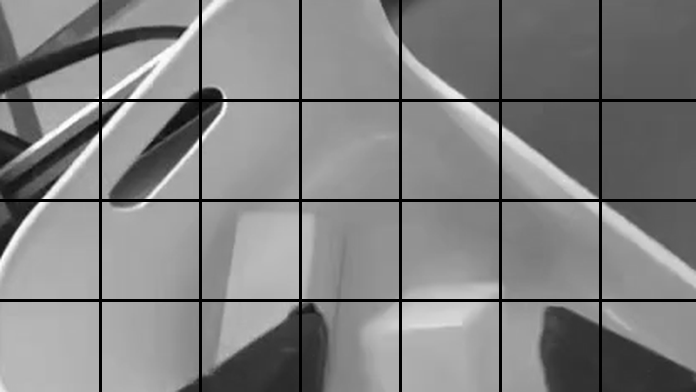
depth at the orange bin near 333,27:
15.8 cm.
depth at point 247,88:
17.5 cm.
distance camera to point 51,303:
16.6 cm.
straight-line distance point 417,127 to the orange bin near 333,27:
5.5 cm.
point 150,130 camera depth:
16.4 cm.
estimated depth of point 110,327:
17.8 cm.
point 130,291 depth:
18.4 cm.
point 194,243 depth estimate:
19.6 cm.
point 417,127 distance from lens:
19.9 cm.
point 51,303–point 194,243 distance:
4.8 cm.
